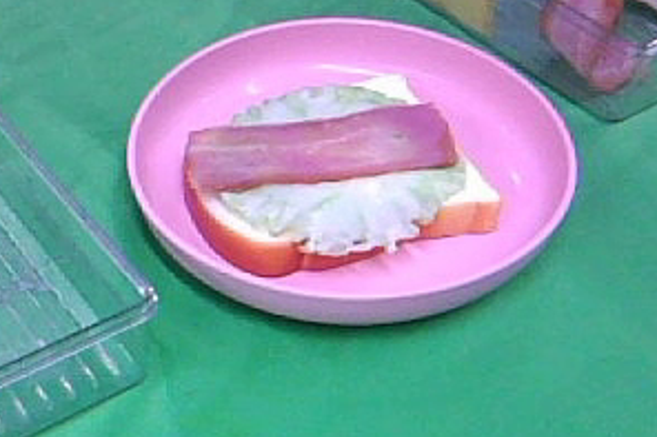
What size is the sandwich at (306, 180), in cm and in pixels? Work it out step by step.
Actual size ≈ 12.9 cm
Opposite edges: (190, 207), (456, 146)
Size in the image = sqrt((456 - 190)^2 + (207 - 146)^2) = 273 px
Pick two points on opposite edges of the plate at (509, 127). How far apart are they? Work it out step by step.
Actual size ≈ 20.7 cm
Opposite edges: (129, 170), (575, 170)
Size in the image = 575 - 129 = 446 px
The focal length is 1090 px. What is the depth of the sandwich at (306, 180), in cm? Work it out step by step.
Depth = focal length * actual size / size in the image = 1090 * 12.9 / 273 = 51.5 cm
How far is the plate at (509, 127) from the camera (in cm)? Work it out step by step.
Depth = focal length * actual size / size in the image = 1090 * 20.7 / 446 = 50.6 cm
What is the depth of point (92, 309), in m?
0.491
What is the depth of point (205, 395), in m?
0.462
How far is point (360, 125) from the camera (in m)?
0.523
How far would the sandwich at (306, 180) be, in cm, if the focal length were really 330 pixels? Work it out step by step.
Depth = focal length * actual size / size in the image = 330 * 12.9 / 273 = 15.6 cm
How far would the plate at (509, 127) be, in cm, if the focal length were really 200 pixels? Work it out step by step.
Depth = focal length * actual size / size in the image = 200 * 20.7 / 446 = 9.3 cm
